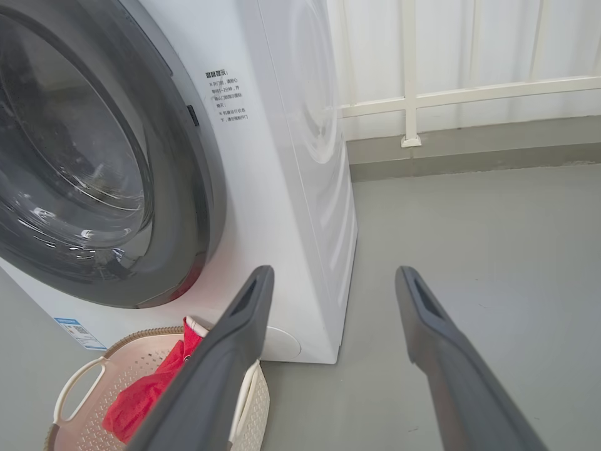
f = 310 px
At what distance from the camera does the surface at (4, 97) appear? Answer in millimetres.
378
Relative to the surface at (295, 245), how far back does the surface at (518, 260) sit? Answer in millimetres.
206
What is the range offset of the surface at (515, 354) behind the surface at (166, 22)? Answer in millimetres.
157
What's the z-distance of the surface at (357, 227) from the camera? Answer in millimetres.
703
